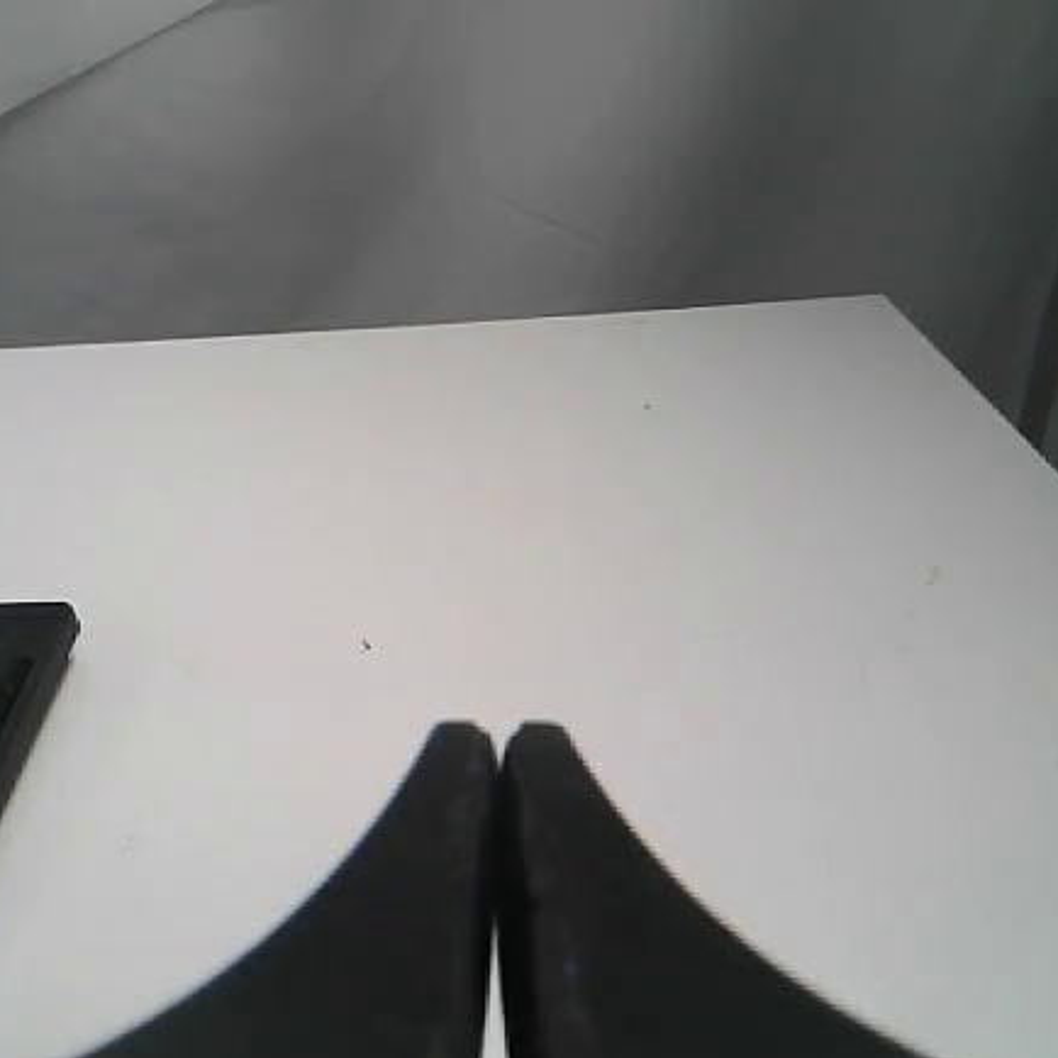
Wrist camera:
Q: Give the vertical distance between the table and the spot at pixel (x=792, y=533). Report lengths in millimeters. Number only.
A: 0
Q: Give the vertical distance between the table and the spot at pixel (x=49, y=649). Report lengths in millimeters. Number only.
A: 21
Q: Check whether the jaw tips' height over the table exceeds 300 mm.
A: no
